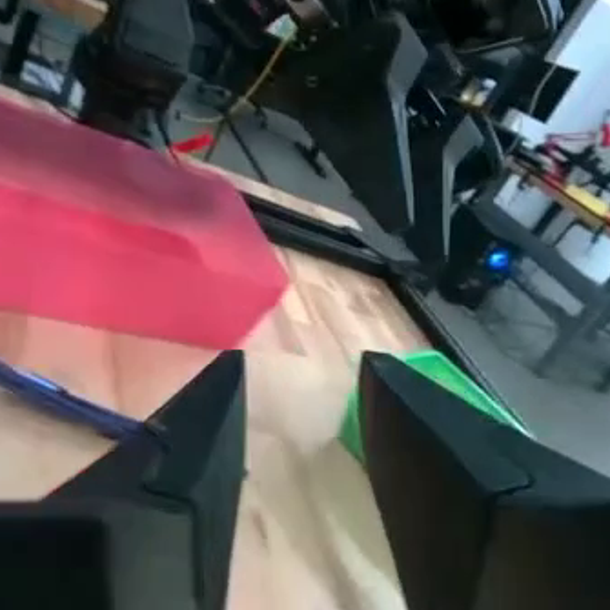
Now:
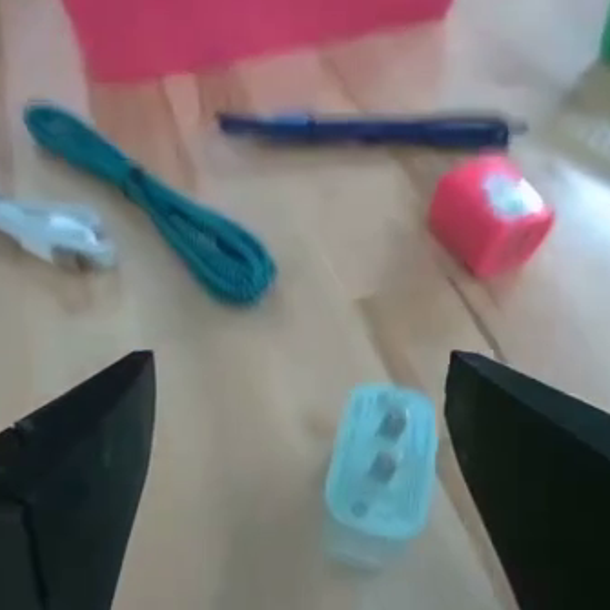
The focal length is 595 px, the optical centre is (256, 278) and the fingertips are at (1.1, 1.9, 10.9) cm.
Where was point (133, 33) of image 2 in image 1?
out of view
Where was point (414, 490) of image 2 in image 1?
out of view
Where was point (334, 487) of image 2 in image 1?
out of view
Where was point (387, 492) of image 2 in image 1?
out of view
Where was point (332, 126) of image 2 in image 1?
[78, 402]
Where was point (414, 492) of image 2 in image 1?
out of view
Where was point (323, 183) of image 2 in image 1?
[42, 455]
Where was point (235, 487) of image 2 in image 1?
out of view
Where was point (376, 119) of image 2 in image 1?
[119, 414]
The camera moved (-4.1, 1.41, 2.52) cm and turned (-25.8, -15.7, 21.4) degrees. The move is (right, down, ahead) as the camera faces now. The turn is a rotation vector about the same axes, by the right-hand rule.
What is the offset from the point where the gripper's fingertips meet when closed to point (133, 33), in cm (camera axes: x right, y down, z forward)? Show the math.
In image 1: out of view, so can't triangulate
Depth by eye ≈ 31.8 cm
Right of the camera = (x - centre x) × depth / focal length = (133 - 256) × 31.8 / 595 = -6.6 cm
Down from the camera = (y - centre y) × depth / focal length = (33 - 278) × 31.8 / 595 = -13.1 cm
Offset = (right, down, depth) - fingertips = (-6.6, -13.1, 31.8) - (1.1, 1.9, 10.9) = (-7.7, -15.0, 20.9) cm
Between the fingers? no
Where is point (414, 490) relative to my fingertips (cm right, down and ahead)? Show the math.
In image 1: out of view, so can't triangulate
Depth by eye ≈ 16.2 cm
Right of the camera = (x - centre x) × depth / focal length = (414 - 256) × 16.2 / 595 = 4.3 cm
Down from the camera = (y - centre y) × depth / focal length = (490 - 278) × 16.2 / 595 = 5.8 cm
Offset = (right, down, depth) - fingertips = (4.3, 5.8, 16.2) - (1.1, 1.9, 10.9) = (3.2, 3.9, 5.3) cm
Between the fingers? no
